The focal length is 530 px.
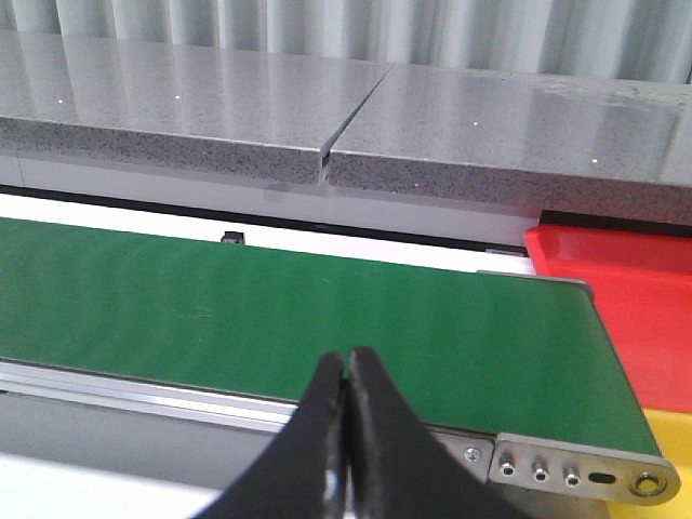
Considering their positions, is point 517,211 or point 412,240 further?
point 412,240

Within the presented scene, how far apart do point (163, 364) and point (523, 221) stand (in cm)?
38.7

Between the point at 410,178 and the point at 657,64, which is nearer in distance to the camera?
the point at 410,178

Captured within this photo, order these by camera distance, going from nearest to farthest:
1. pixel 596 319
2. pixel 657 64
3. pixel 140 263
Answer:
pixel 596 319 < pixel 140 263 < pixel 657 64

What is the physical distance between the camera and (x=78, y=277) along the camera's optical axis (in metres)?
0.350

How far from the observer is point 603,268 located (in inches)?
20.67

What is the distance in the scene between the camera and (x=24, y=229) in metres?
0.405

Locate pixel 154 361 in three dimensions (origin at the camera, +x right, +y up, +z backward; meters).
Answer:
(-0.099, -0.060, -0.282)

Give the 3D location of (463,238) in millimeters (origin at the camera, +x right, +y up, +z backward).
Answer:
(128, 9, -564)

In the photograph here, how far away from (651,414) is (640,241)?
0.248 meters

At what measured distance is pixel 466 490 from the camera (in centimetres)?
6.6

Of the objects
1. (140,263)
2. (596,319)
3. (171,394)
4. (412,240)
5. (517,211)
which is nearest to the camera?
(171,394)

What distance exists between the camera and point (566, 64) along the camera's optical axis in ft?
3.410

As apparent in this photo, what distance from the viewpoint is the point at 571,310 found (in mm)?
342

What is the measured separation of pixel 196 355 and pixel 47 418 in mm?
88

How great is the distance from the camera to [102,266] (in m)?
0.363

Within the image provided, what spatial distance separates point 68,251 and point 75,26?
998 millimetres

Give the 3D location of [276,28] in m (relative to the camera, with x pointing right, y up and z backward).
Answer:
(-0.133, 0.438, -1.076)

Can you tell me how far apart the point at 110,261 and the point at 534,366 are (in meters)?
0.281

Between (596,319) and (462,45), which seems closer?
(596,319)

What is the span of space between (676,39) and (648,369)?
2.626ft

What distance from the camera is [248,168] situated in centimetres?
55.1

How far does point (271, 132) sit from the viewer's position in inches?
22.57
